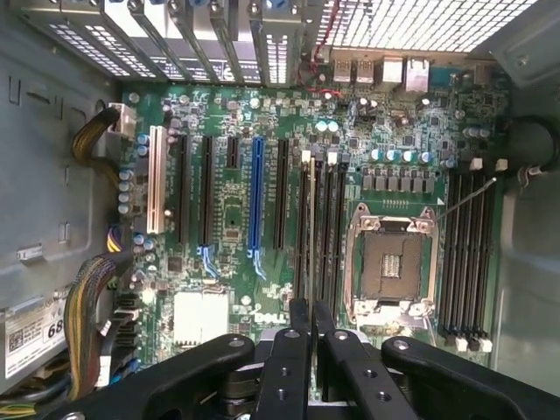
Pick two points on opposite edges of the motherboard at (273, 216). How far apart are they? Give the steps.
Actual size ≈ 31.7 cm
Edge pixels: (120, 218), (499, 214)
Size in the image = √((499 − 120)² + (218 − 214)²) = 379 px
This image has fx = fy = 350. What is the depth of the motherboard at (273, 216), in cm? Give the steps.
Depth = focal length × actual size / size in the image = 350 × 31.7 / 379 = 29.3 cm
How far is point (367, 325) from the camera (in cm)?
28.7
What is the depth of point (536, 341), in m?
0.251
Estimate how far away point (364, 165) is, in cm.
28.4
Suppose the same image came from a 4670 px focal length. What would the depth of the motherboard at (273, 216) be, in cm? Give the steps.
Depth = focal length × actual size / size in the image = 4670 × 31.7 / 379 = 390.6 cm
